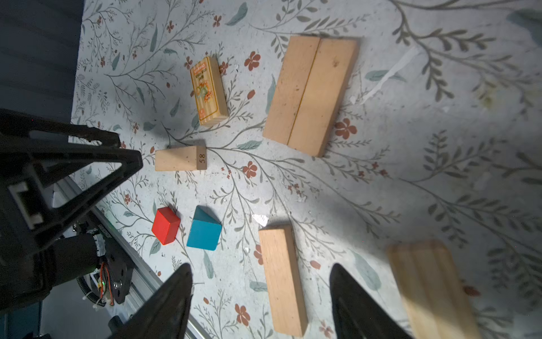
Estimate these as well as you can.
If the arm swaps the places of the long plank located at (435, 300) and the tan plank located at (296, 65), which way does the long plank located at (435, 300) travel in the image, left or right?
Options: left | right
left

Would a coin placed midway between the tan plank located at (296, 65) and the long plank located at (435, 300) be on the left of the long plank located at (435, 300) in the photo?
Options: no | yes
yes

